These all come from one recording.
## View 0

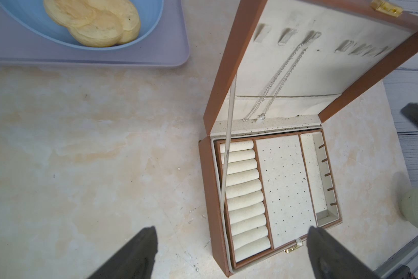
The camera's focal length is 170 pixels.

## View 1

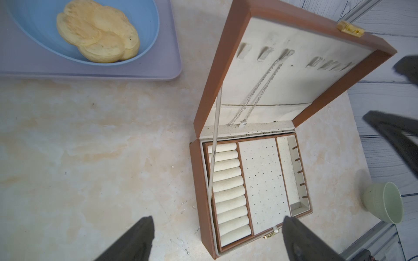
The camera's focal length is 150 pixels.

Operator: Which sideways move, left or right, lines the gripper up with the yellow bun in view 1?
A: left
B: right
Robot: A
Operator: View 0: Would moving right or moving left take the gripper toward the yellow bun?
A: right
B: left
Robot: B
